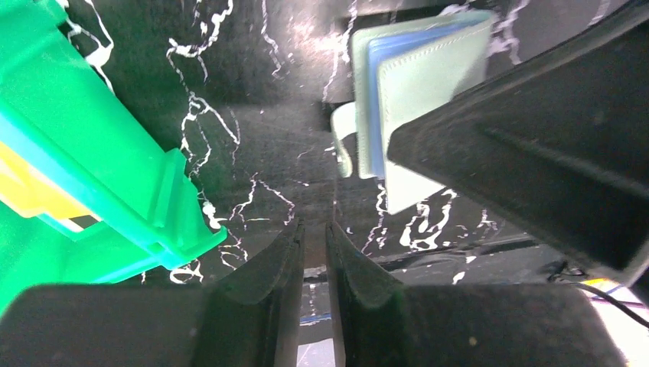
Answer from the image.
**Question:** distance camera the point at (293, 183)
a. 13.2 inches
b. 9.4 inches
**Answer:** b. 9.4 inches

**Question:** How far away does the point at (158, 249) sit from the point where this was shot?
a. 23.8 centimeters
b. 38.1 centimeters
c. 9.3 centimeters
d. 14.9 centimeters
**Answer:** d. 14.9 centimeters

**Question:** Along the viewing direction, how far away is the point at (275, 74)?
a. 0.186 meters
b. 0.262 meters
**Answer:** a. 0.186 meters

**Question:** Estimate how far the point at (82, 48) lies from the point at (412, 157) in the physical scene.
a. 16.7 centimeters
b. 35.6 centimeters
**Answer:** a. 16.7 centimeters

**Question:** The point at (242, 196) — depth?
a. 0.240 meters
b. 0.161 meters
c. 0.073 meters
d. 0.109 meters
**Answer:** a. 0.240 meters

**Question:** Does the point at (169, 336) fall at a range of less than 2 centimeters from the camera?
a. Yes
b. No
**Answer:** b. No

